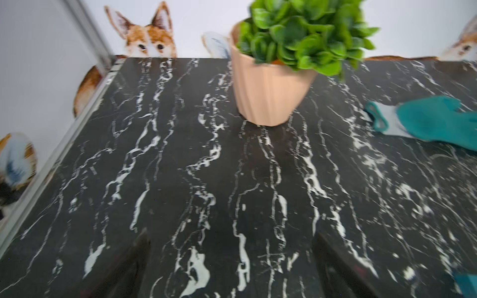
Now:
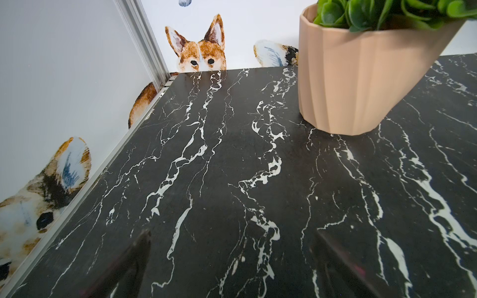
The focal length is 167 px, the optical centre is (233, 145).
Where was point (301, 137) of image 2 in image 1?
[237, 127]
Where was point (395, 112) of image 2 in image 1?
[303, 107]
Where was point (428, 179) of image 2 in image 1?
[310, 155]
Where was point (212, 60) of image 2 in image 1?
[161, 46]
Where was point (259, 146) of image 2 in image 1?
[204, 136]
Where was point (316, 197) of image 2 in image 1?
[241, 173]
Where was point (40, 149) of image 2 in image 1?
out of view
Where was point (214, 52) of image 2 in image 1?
[163, 38]
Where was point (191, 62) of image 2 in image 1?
[139, 46]
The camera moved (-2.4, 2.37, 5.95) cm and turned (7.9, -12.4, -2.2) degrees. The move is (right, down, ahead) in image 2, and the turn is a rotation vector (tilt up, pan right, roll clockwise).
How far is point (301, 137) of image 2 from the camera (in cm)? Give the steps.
Same point in image 1: (237, 127)
Lens distortion: small
With the camera's turn undone = (237, 127) rotated by (-7.9, 12.4, 2.2) degrees = (274, 151)
Shift in x = 274 - 301 = -27 px
Pixels from centre = 274 - 233 = 41 px
Depth = (focal length * move right - pixels from centre * move ahead) / shift = (167 * (-2.4) - 41 * 5.95) / (-27) = (-400.8 - 243.95) / (-27) = -644.75 / (-27) = 23.9 cm
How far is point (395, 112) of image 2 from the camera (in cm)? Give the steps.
Same point in image 1: (303, 107)
Lens distortion: small
With the camera's turn undone = (303, 107) rotated by (-7.9, 12.4, 2.2) degrees = (350, 131)
Shift in x = 350 - 395 = -45 px
Pixels from centre = 350 - 233 = 117 px
Depth = (focal length * move right - pixels from centre * move ahead) / shift = (167 * (-2.4) - 117 * 5.95) / (-45) = (-400.8 - 696.15) / (-45) = -1096.95 / (-45) = 24.4 cm
